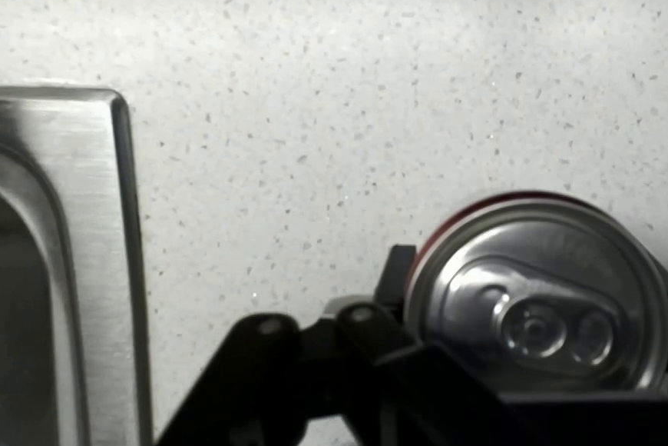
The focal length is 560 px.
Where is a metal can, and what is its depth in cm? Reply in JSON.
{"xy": [537, 296], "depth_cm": 12.2}
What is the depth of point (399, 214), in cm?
23.1
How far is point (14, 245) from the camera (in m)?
0.29
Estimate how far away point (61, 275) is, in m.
0.25
